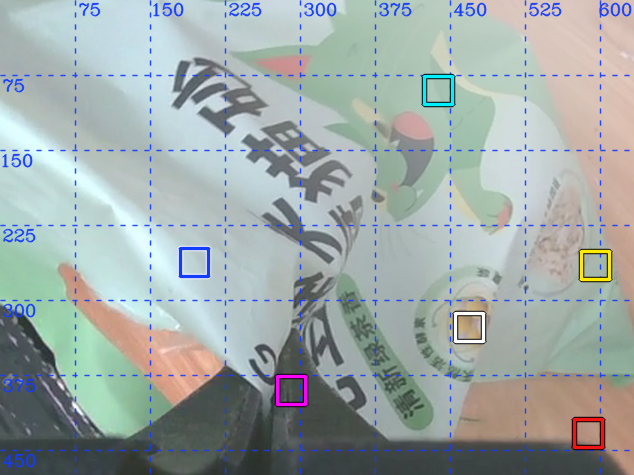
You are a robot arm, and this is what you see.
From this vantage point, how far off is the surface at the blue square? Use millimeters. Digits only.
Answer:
120
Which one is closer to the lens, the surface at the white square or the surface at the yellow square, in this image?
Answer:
surface at the white square
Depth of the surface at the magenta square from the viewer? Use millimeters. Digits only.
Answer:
100
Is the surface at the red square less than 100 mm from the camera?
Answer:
no
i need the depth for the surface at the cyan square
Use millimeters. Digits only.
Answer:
233
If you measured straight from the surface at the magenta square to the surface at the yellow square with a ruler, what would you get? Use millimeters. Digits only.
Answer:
202
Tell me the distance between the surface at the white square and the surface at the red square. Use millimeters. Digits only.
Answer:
142
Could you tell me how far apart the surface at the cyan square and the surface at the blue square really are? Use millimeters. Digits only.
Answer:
148
